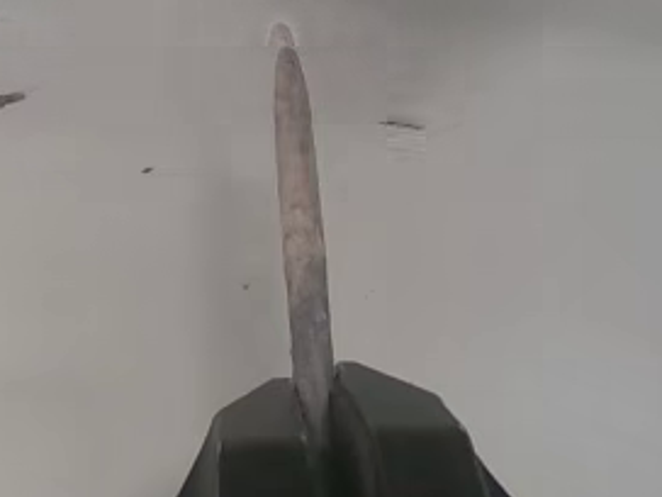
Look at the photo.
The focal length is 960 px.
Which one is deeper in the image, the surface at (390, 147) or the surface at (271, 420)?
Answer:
the surface at (390, 147)
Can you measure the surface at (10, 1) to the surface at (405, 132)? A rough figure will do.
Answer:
66 millimeters
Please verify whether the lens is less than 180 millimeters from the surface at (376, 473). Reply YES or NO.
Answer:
YES
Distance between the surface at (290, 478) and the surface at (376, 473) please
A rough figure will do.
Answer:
6 millimeters
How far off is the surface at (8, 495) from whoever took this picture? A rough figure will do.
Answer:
107 millimeters
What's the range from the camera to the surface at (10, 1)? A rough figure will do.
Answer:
152 millimeters
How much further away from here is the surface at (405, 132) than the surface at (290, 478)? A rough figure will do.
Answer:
73 millimeters
